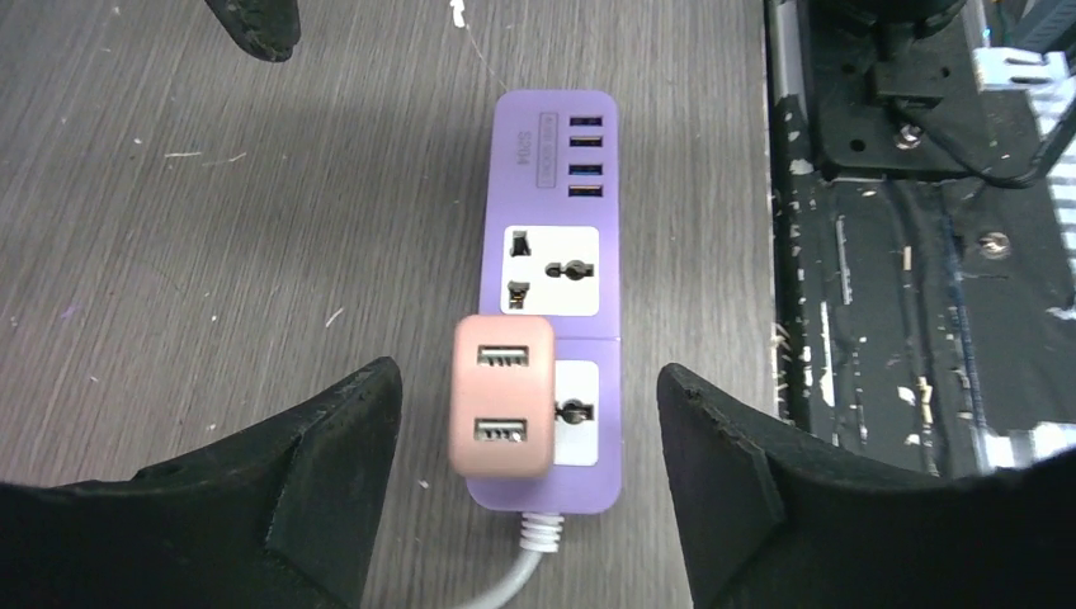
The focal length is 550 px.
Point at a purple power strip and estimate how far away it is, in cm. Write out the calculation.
Pixel: (555, 165)
Endpoints: (480, 301), (619, 301)
Span in the image = 619 − 480 = 139 px
Real span ≈ 4.8 cm
Distance from the camera = focal length × real span / span in the image = 550 × 4.8 / 139 = 19.0 cm
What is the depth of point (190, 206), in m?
0.24
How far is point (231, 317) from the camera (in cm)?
22.4
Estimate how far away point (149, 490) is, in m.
0.06
